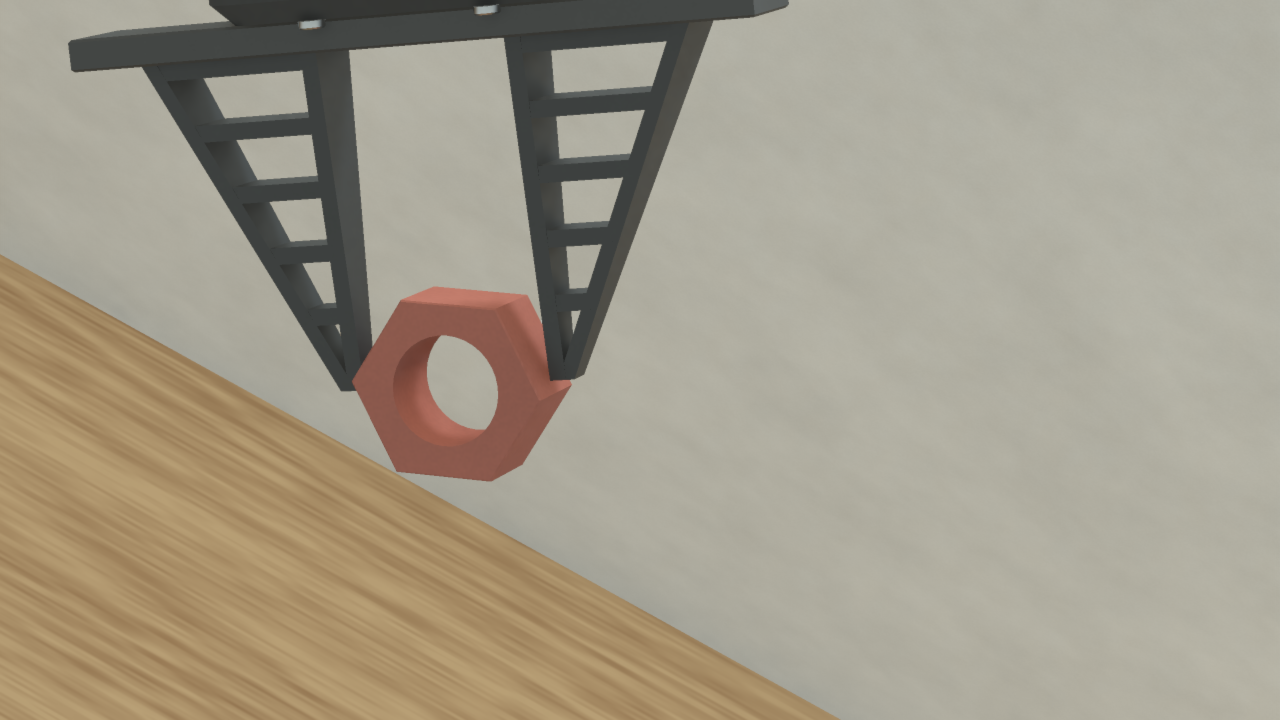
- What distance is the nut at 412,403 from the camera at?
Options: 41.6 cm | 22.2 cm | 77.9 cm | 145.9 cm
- 77.9 cm
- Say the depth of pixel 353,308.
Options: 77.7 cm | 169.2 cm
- 77.7 cm
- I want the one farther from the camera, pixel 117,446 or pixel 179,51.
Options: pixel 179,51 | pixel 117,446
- pixel 117,446
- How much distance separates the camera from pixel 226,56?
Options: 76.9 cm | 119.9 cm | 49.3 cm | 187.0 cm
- 76.9 cm
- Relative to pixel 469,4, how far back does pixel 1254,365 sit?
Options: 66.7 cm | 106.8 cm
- 66.7 cm
